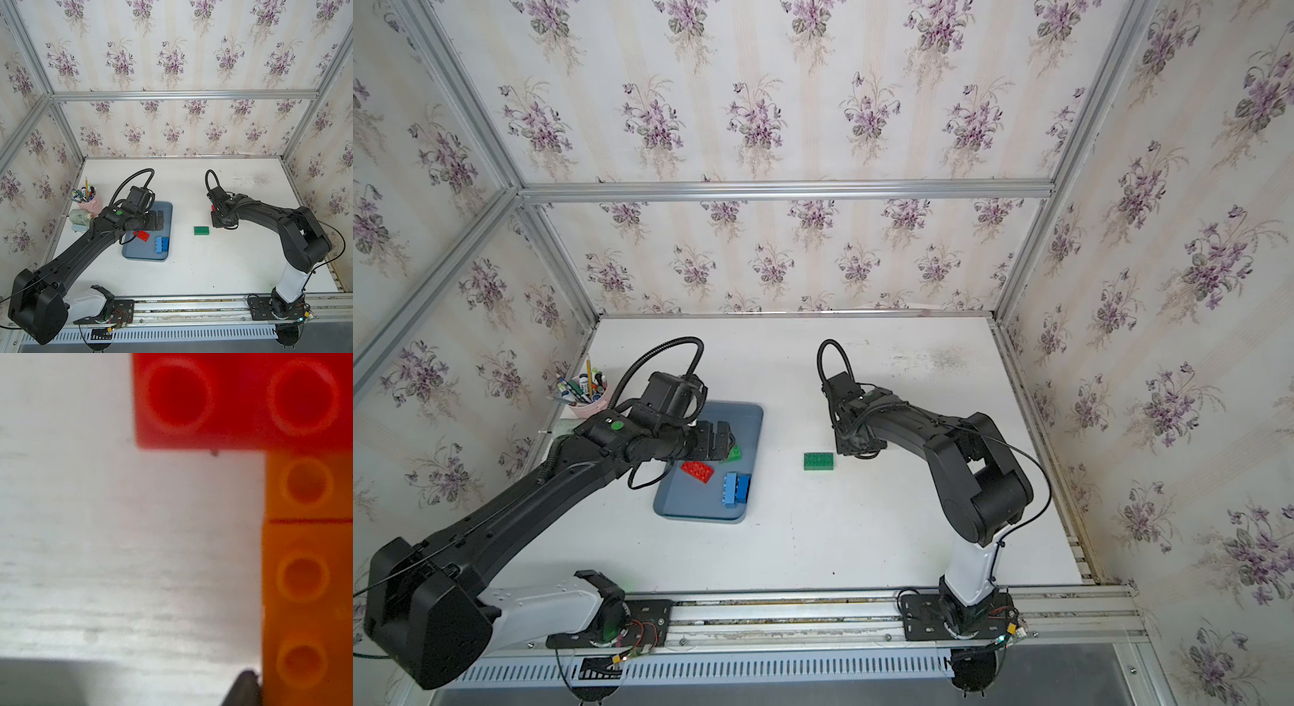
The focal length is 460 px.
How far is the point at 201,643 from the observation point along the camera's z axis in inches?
4.79

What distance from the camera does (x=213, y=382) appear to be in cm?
5.9

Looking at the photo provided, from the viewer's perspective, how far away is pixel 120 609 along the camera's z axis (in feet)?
0.404

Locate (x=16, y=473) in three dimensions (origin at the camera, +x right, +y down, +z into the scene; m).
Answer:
(-0.033, -0.013, 0.117)

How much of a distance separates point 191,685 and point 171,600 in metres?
0.021

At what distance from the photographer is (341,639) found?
8.6cm

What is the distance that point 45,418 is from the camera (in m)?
0.111

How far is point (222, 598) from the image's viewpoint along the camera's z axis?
11.7cm

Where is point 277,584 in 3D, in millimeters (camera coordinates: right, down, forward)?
(18, 9, 84)

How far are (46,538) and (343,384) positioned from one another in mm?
83

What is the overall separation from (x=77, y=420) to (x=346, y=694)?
0.077 meters

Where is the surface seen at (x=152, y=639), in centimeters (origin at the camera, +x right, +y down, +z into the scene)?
(-0.4, 2.4, 12.4)

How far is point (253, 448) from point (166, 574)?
0.196 ft

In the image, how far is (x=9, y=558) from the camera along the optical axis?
0.124 metres

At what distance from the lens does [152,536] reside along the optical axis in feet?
0.379

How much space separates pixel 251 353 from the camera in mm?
58
